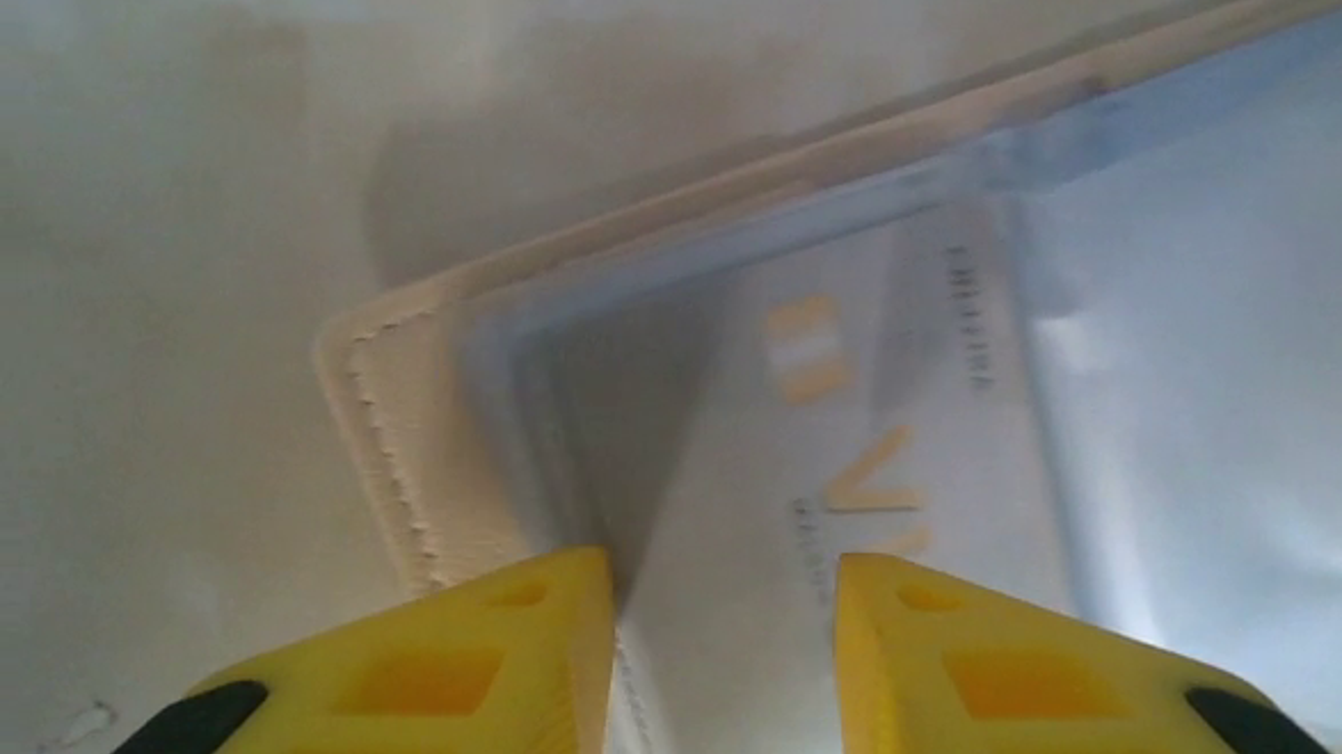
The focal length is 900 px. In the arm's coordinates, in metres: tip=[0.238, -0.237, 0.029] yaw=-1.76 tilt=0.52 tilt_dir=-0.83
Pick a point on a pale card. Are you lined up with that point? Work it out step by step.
Pale card: at (869, 444)
Going straight down, the gripper lands at: (692, 558)
Error right in the picture ~ 0.022 m
Error up in the picture ~ 0.012 m
Picture right, in the arm's axes = (cos(yaw), sin(yaw)) = (cos(-1.76), sin(-1.76)) = (-0.188, -0.982)
Picture up, in the arm's axes = (-sin(yaw), cos(yaw)) = (0.982, -0.188)
Move = error right * picture right + error up * picture up = 0.022 * (-0.188, -0.982) + 0.012 * (0.982, -0.188) = (0.008, -0.024) m
New position = tip + move = (0.238, -0.237) + (0.008, -0.024) = (0.246, -0.261) m
Length of the move = sqrt(0.008**2 + (-0.024)**2) = 0.025 m
Lined up (within 0.02 m)? 0.025 >= 0.02, so no
